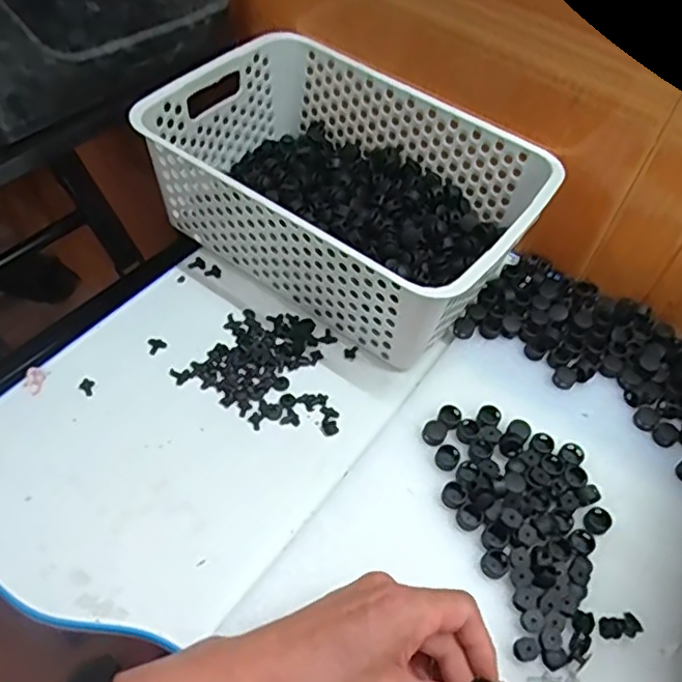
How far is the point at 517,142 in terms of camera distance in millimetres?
545

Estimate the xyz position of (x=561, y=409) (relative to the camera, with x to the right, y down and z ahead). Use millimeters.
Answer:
(169, 53, 502)

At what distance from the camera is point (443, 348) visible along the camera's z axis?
21.15 inches

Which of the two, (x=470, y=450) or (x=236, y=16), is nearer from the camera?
(x=470, y=450)

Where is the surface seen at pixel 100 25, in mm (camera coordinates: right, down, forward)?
(-199, -261, 539)

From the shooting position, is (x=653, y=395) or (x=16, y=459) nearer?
(x=16, y=459)

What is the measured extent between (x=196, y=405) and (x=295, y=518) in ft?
0.385

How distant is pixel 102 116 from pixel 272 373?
0.830 feet

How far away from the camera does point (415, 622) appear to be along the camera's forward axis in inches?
13.17

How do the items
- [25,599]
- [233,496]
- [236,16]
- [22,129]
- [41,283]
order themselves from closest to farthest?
[25,599]
[233,496]
[22,129]
[236,16]
[41,283]

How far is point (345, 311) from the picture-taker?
51.0 centimetres

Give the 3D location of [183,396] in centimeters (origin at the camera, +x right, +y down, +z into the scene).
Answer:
(-11.9, 4.2, 49.6)

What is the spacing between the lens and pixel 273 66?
0.625 m

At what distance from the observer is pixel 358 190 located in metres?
0.586

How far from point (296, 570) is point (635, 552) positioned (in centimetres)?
22.6

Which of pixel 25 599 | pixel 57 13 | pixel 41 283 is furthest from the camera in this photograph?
pixel 41 283

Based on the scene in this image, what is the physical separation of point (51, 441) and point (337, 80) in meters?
0.407

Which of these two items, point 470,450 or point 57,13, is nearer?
point 470,450

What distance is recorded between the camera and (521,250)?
2.023 feet

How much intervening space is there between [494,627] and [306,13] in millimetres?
562

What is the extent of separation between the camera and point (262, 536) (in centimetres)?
43.3

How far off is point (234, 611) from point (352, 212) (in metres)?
0.334

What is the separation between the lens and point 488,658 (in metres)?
0.358
